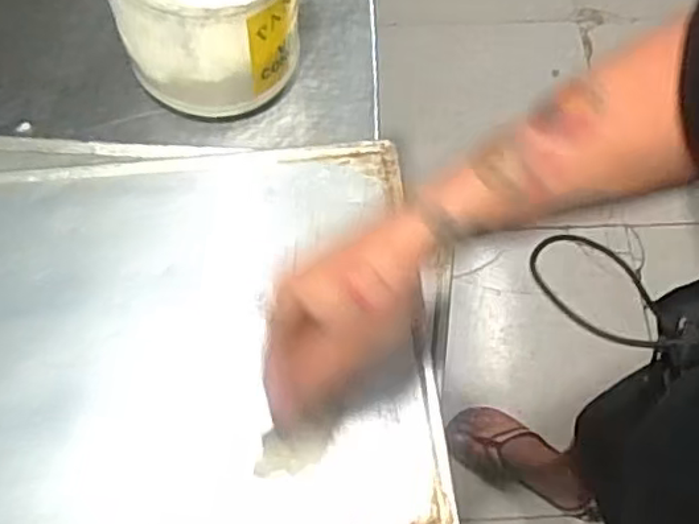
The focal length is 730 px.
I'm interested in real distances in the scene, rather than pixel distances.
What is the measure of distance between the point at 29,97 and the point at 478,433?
960mm

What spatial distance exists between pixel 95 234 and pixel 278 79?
22.7cm

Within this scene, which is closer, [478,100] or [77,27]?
[77,27]

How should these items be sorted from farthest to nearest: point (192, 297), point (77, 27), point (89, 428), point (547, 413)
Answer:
point (547, 413) > point (77, 27) > point (192, 297) > point (89, 428)

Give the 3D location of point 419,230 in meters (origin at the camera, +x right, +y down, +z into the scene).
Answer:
(0.041, -0.018, 0.420)

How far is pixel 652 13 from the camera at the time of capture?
184.4 cm

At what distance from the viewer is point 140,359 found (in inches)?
23.17

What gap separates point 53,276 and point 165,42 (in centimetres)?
21.9

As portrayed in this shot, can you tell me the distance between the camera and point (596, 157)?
0.399 meters

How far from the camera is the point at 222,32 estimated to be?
615 millimetres

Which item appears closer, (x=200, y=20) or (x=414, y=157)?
(x=200, y=20)

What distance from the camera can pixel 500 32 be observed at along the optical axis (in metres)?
1.784

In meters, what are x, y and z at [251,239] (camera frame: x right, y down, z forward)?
(-0.084, -0.019, 0.633)

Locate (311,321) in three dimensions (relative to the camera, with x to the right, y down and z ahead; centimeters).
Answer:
(-2.2, 3.5, 42.9)

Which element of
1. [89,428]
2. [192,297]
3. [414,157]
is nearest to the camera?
[89,428]

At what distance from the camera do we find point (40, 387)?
567 millimetres

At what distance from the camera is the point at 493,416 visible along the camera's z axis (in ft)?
4.528

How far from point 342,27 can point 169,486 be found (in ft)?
1.603

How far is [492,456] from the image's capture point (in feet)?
4.336

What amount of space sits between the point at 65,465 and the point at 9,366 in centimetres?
9.3

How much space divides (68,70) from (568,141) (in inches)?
21.61

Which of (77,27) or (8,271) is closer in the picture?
(8,271)

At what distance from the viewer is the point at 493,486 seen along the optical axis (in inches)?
52.61
